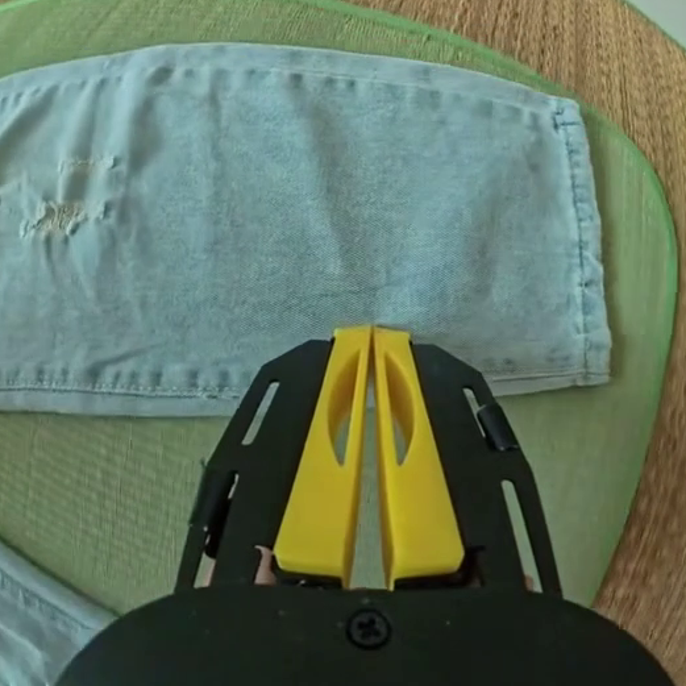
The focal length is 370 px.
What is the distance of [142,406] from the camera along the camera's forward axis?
214 millimetres

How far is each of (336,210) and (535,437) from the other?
20.0cm

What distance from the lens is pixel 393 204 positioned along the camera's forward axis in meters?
0.232

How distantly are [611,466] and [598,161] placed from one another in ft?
0.843

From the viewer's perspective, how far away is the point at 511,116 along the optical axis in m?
0.243

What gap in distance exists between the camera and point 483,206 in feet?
0.774

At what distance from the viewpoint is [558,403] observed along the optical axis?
228 mm

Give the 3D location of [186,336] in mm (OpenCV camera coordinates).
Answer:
(-98, -4, 220)

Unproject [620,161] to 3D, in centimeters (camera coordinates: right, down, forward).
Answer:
(25.0, -16.8, 25.3)

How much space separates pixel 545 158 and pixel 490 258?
0.109 meters

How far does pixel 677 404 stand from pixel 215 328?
0.381 metres

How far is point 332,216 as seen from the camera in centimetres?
22.6

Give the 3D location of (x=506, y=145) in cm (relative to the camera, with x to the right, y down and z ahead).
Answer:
(12.2, -15.1, 24.1)

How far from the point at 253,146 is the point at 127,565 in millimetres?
292

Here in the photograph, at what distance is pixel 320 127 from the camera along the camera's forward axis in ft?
0.747

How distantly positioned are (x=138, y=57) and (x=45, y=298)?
202 millimetres

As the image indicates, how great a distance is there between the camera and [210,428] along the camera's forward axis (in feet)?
0.713

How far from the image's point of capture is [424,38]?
247 mm
